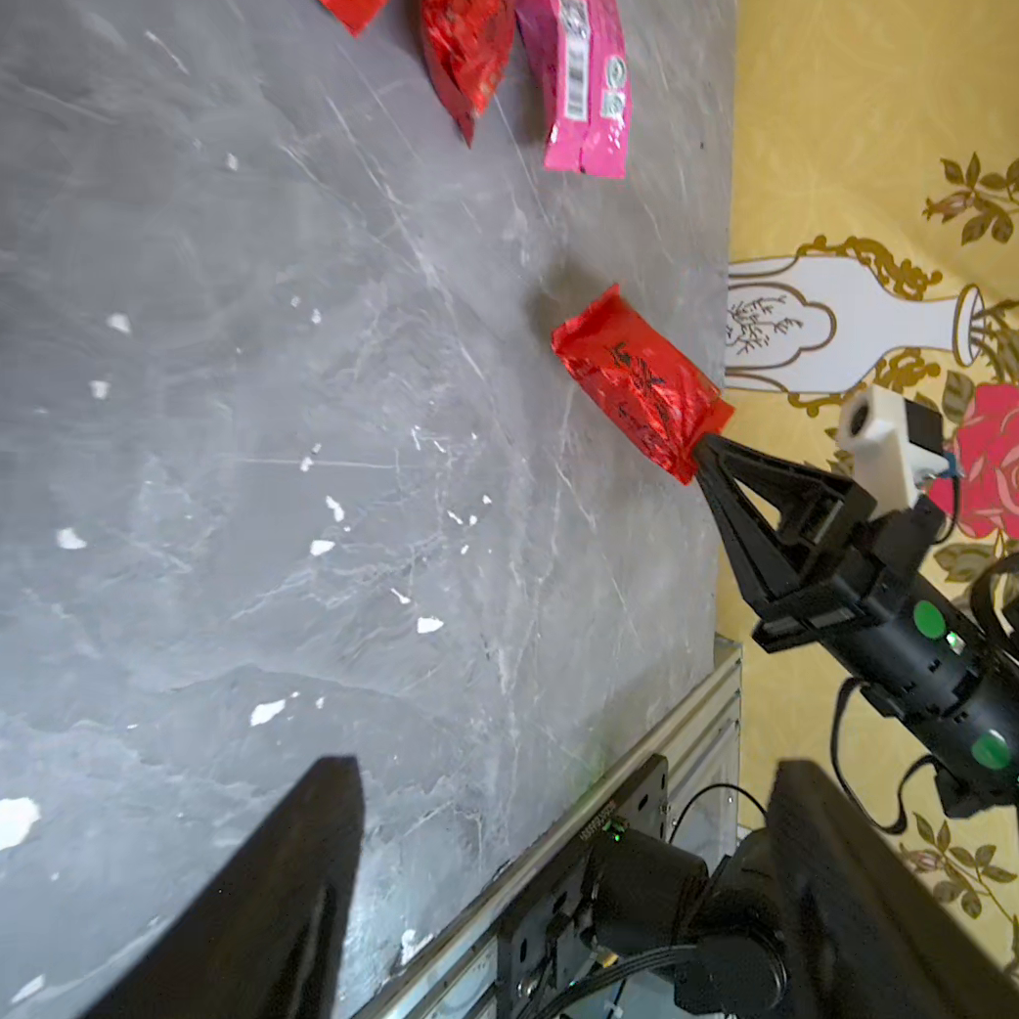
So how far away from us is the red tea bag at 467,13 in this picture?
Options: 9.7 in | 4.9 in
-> 9.7 in
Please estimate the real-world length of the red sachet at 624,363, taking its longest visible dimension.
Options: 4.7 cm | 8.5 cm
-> 8.5 cm
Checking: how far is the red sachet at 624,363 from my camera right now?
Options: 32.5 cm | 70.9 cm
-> 32.5 cm
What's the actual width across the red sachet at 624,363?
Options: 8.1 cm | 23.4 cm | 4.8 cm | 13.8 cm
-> 4.8 cm
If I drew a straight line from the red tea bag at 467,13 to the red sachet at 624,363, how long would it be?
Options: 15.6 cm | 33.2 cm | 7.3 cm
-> 15.6 cm
